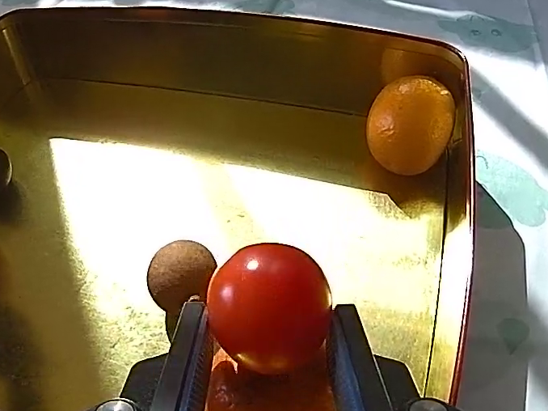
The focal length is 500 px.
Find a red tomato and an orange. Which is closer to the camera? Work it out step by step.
Red tomato: at (269, 316), depth ≈ 10.4 cm
Orange: at (409, 127), depth ≈ 18.5 cm
Depths: 10.4 < 18.5
Closer to the camera: red tomato
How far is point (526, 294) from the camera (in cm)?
16.5
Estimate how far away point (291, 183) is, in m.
0.206
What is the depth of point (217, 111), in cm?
23.7
